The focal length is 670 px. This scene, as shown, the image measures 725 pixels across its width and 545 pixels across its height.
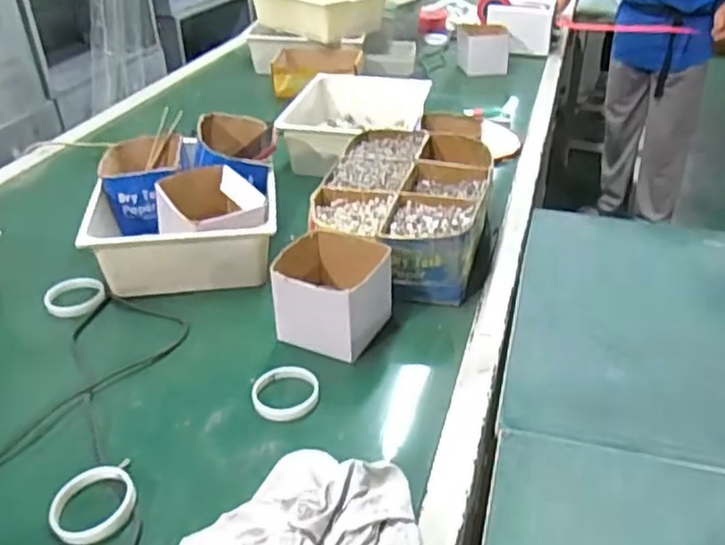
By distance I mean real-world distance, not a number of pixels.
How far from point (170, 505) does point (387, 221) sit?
51.5cm

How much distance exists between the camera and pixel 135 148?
124.4 centimetres

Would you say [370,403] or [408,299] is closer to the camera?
[370,403]

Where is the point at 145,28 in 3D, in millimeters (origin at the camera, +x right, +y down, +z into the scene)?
(-665, -753, 2115)

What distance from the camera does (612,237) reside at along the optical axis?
3.903 feet

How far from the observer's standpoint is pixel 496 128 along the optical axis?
152.8cm

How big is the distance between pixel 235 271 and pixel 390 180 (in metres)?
0.296

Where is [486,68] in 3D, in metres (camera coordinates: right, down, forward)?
(0.370, -0.609, 1.965)

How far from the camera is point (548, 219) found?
1247 mm

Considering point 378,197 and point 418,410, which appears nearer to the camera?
point 418,410

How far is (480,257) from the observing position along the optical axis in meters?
1.139

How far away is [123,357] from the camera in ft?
3.157

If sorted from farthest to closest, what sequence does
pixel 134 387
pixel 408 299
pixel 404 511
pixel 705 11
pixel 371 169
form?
1. pixel 705 11
2. pixel 371 169
3. pixel 408 299
4. pixel 134 387
5. pixel 404 511

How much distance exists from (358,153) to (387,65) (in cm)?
82.9

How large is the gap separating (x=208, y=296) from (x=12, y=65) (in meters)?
1.116

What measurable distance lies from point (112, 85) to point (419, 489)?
1732mm

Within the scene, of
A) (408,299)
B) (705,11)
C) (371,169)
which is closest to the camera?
(408,299)

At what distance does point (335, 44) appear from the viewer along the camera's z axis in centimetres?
188.5

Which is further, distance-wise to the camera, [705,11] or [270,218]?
[705,11]

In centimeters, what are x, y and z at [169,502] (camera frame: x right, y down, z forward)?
(-20.9, 25.0, 75.5)

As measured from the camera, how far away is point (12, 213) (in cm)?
130.5

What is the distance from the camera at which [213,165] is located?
1145mm

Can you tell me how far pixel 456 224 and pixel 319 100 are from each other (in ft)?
2.385
